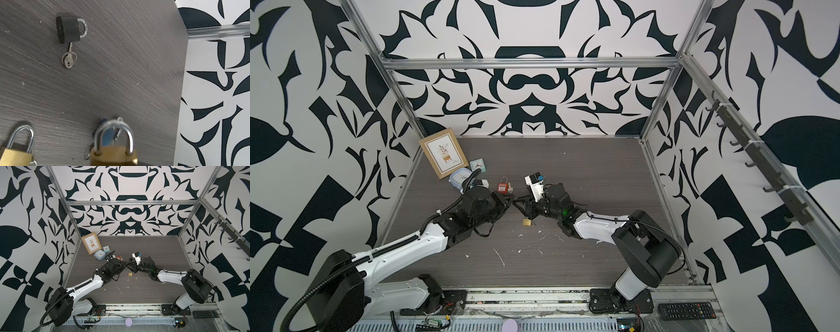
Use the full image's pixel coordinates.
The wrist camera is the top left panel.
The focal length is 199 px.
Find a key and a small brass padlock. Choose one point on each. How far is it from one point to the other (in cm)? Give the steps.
Key: at (69, 58), depth ≈ 27.1 cm
Small brass padlock: at (113, 161), depth ≈ 8.6 cm
Offset across the image ≈ 7.7 cm
Depth offset = 27.1 - 8.6 = 18.5 cm
Total distance = sqrt(offset across the image^2 + depth offset^2) = sqrt(7.7^2 + 18.5^2) = 20.0 cm
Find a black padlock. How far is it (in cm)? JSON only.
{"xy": [68, 32], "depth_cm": 25.7}
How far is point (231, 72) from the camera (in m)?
0.71
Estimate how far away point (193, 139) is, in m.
0.70
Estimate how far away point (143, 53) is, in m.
0.46
